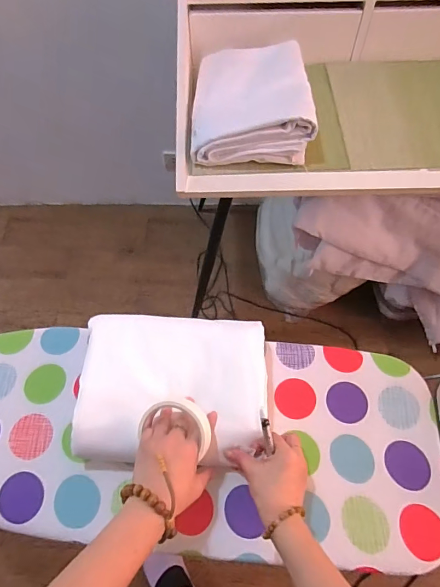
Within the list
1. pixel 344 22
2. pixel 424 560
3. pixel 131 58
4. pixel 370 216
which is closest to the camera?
pixel 424 560

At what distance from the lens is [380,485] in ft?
1.824

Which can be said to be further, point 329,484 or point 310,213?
point 310,213

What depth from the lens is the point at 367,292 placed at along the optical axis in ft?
4.538

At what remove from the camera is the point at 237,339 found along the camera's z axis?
585mm

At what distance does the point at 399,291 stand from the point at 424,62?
594 mm

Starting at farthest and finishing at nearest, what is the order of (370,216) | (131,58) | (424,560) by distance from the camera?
(131,58), (370,216), (424,560)

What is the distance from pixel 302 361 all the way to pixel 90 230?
119.3 cm

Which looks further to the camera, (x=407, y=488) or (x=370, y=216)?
(x=370, y=216)

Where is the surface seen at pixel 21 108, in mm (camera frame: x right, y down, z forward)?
(-732, -681, 1487)

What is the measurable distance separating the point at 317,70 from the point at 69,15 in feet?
3.164

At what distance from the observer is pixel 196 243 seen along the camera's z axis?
1.572m

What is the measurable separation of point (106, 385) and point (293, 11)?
82.8cm

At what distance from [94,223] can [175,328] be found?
1.143m

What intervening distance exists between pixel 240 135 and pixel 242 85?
158 millimetres

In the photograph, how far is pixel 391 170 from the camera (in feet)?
2.479

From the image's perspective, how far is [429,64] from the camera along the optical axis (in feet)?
2.956

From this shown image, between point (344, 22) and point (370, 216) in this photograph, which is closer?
point (344, 22)

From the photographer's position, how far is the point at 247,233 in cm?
159.7

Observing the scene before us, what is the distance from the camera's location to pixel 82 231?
158.5cm

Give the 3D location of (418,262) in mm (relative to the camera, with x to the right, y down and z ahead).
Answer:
(513, -80, 1042)

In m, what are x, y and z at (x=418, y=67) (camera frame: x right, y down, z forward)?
(0.442, -0.503, 0.898)

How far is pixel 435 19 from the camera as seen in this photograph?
84.6 cm
